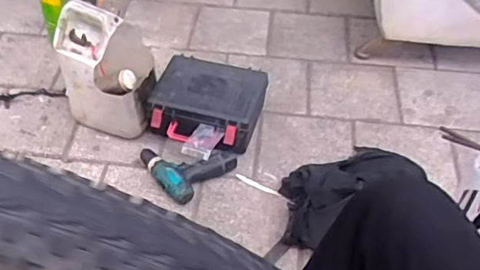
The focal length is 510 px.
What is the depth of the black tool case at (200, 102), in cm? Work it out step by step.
Endpoints: (151, 91), (260, 114)
True size ≈ 29.6 cm
Apparent size = √((260 - 151)² + (114 - 91)²) = 111 px
Depth = focal length · true size / apparent size = 510 · 29.6 / 111 = 136.0 cm
